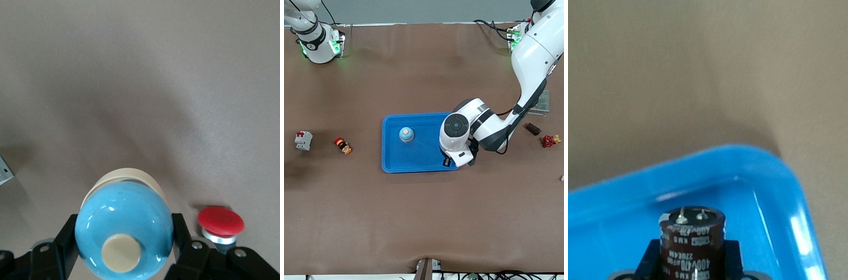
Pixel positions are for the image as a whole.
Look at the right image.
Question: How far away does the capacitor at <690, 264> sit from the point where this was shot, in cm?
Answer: About 13.1 cm

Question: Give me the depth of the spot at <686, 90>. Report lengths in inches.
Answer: About 7.4 in

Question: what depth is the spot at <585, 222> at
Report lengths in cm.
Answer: About 20.0 cm

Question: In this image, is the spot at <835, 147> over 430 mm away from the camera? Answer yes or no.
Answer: No

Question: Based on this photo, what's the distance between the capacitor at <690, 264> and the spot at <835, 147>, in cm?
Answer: About 11.1 cm

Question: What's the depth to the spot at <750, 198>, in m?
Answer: About 0.188 m

